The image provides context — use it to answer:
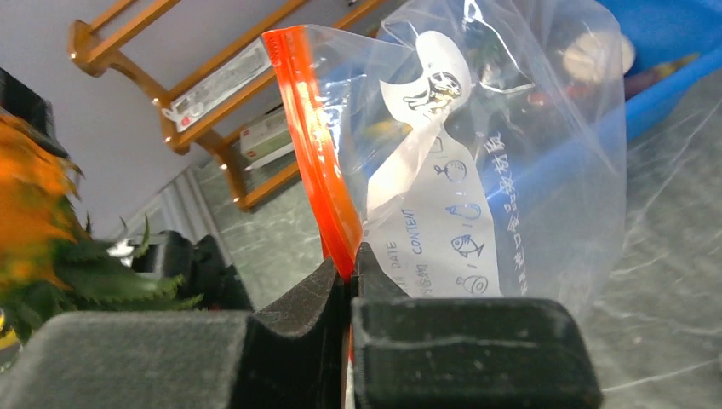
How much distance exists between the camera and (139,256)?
0.469 m

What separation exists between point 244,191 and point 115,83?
0.273 m

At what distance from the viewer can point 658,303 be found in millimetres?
367

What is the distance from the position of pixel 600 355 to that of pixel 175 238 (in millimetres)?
521

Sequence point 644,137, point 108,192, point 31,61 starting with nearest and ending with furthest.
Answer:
point 644,137
point 31,61
point 108,192

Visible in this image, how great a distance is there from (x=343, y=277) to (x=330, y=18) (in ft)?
1.809

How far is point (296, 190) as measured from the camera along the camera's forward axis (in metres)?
0.621

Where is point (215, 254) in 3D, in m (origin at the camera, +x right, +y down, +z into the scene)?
(-0.253, 0.086, 0.613)

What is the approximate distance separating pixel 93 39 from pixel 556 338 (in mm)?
628

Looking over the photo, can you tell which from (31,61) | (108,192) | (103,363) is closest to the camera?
(103,363)

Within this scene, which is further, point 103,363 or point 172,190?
point 172,190

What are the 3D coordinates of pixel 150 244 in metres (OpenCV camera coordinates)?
(-0.285, 0.055, 0.481)

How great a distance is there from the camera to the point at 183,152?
0.542 metres

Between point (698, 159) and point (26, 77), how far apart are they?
899mm

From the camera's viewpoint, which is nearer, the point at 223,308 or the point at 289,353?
the point at 289,353

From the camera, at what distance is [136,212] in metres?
0.764

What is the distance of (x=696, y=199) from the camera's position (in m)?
0.394

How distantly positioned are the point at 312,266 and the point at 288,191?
15.0 centimetres

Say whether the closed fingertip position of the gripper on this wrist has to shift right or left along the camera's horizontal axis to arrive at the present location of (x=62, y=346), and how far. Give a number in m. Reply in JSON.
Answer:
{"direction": "left", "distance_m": 0.022}

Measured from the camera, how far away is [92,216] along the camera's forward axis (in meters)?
0.741

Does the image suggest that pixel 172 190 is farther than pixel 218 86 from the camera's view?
Yes

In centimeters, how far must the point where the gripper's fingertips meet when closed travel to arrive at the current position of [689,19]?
45.3

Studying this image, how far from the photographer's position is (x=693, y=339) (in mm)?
345

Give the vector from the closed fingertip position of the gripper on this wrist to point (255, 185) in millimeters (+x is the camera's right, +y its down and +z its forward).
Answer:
(-190, -49, 497)

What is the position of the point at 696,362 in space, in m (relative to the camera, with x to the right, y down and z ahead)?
(0.303, 0.147, 0.338)

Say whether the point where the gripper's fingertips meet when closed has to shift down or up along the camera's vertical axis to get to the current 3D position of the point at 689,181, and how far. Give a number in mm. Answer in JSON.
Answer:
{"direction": "up", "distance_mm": 43}

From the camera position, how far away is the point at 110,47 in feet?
1.452
